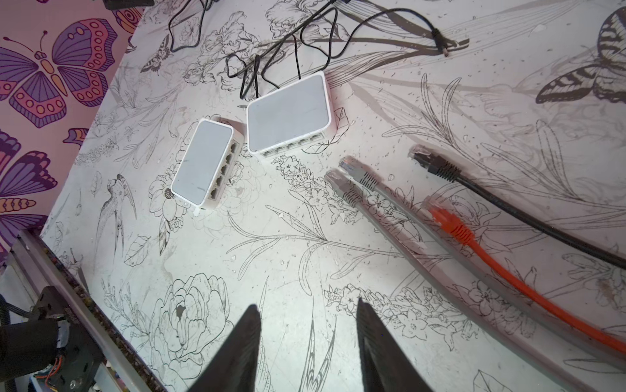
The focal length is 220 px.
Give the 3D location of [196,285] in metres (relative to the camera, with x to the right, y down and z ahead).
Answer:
(-0.135, 0.108, 0.269)

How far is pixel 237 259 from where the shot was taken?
0.837 ft

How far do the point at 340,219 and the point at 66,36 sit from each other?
67.8cm

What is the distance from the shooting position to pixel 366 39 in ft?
0.846

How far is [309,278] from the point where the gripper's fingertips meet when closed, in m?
0.128

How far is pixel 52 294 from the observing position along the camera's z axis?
0.361 m

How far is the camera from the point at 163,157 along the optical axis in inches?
13.89

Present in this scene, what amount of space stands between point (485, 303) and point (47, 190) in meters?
0.801

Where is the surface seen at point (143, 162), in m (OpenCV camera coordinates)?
(-0.274, -0.045, 0.369)

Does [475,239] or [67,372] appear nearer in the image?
[475,239]

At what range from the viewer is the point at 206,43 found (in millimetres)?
380

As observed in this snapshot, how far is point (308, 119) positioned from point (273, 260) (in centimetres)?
14.7

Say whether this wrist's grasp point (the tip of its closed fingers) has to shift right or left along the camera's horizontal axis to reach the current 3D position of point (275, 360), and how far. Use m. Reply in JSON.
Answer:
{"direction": "left", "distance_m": 0.029}

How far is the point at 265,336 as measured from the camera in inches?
8.70

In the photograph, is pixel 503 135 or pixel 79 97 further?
pixel 79 97

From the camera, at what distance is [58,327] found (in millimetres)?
316

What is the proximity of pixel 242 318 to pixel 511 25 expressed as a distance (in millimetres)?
306

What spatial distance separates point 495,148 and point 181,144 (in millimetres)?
388

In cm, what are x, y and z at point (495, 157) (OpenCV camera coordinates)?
(15.7, -2.6, 18.3)

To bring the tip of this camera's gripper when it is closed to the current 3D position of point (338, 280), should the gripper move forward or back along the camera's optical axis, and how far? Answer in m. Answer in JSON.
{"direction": "forward", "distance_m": 0.113}

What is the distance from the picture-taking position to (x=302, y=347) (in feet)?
0.674

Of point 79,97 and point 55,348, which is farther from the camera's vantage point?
point 79,97

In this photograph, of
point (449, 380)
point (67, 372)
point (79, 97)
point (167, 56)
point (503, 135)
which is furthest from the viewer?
point (79, 97)

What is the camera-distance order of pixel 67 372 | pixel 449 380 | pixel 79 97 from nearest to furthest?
pixel 449 380
pixel 67 372
pixel 79 97

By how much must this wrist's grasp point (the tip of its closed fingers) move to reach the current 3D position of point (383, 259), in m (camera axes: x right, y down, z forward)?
(0.069, 0.007, 0.103)

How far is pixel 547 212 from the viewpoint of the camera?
16.3 cm

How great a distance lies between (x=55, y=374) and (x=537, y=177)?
59.7 cm
